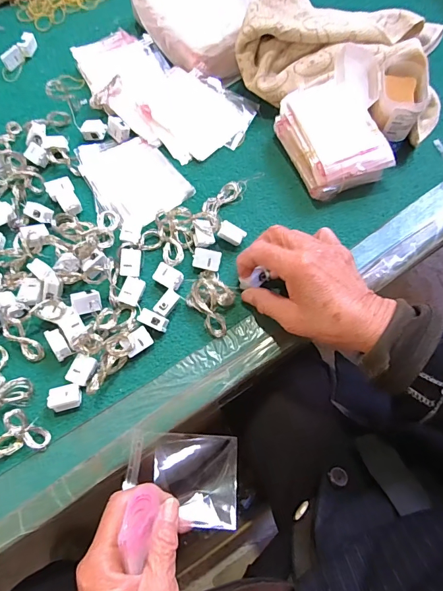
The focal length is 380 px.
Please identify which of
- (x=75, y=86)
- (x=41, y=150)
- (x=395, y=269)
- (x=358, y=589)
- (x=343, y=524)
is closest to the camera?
(x=358, y=589)

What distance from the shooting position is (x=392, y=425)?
0.38 m

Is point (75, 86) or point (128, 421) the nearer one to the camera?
point (128, 421)

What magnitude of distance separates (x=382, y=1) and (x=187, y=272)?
497 mm

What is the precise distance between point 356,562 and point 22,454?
0.29 metres

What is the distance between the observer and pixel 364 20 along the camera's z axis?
43.5 centimetres

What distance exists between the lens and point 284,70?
44.1cm

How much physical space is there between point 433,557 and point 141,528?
0.564 feet

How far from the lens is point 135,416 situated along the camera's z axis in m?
0.34

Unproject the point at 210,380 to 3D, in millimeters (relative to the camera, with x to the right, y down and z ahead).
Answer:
(-10, 80, 354)

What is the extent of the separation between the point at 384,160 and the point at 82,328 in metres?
0.34

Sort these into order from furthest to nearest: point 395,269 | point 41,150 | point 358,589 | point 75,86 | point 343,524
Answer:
point 75,86, point 41,150, point 395,269, point 343,524, point 358,589

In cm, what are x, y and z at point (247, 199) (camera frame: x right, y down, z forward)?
(2.9, -10.4, 42.7)

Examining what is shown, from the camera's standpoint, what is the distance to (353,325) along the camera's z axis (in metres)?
0.30

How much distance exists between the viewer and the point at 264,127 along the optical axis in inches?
18.04

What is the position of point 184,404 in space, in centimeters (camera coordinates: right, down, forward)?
(-3.3, 10.1, 34.7)

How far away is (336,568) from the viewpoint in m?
0.24

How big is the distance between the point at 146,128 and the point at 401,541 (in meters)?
0.46

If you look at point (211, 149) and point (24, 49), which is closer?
point (211, 149)

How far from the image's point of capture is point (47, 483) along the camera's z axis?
13.00 inches

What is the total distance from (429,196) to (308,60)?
0.20 m

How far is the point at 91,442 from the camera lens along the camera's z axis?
0.34 m
